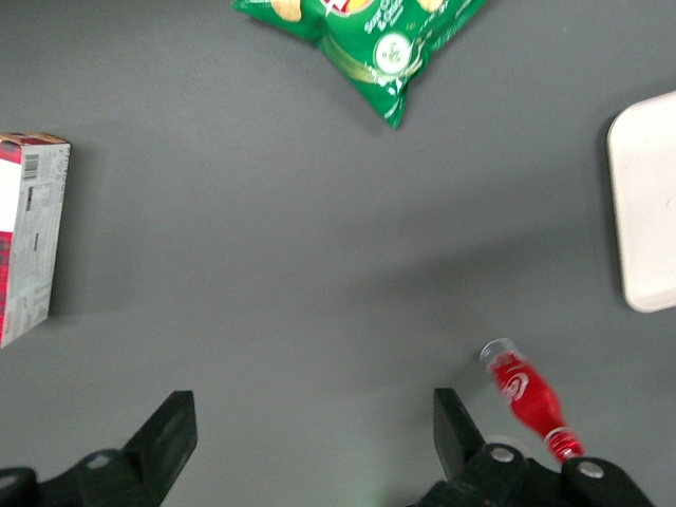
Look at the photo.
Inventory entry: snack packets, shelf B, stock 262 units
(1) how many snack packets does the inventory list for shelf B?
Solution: The inventory lists 262 units on shelf B.
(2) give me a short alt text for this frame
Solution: Gripper over scattered items on a grey surface
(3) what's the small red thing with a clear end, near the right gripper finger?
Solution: A small bottle
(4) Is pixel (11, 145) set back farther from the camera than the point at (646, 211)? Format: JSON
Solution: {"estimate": false}
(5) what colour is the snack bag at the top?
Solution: The bag is mostly green.
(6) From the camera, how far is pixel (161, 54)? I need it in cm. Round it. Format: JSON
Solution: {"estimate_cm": 46}
